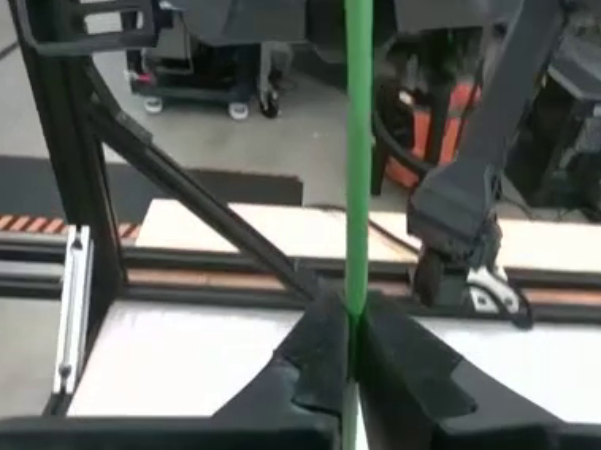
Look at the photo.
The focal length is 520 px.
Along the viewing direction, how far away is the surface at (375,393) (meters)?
0.084 meters
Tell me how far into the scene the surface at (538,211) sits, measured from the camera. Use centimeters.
221.1 centimeters
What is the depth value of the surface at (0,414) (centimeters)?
133.0 centimeters
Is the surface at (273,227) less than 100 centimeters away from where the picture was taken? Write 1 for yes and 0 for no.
1
